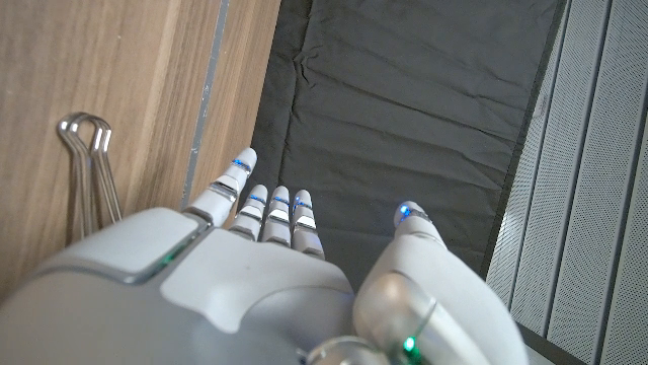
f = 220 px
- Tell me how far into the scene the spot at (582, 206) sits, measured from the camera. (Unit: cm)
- 111.7 centimeters
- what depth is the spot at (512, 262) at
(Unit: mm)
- 1374 millimeters
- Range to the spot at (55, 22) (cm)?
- 9.6 centimeters
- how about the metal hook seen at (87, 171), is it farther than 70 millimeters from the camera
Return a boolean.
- true
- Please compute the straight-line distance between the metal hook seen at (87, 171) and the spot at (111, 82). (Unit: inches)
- 1.9 inches
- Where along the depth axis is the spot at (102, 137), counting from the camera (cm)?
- 12.4 centimeters
